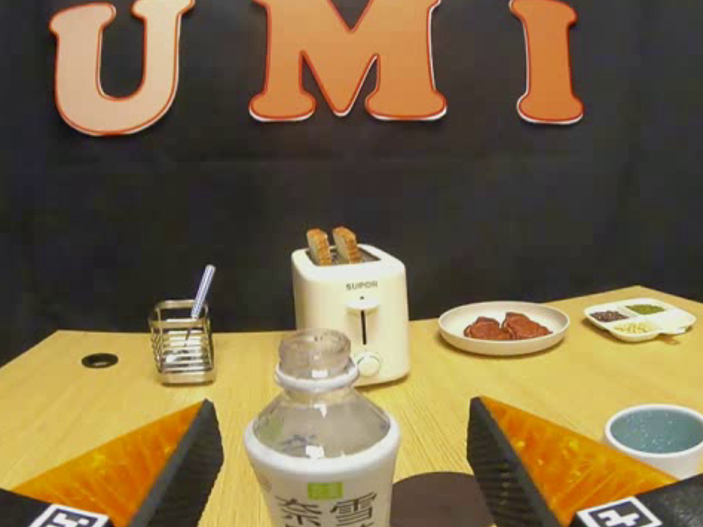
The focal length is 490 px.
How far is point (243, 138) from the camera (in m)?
0.79
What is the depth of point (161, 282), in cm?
80.2
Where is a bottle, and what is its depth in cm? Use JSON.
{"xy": [321, 435], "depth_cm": 17.0}
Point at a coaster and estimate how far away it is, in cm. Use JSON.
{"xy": [440, 514], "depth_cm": 29.0}
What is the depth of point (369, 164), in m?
0.82
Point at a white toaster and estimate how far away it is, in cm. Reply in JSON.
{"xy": [348, 294], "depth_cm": 52.3}
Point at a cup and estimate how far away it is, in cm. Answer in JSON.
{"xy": [659, 432], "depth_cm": 23.9}
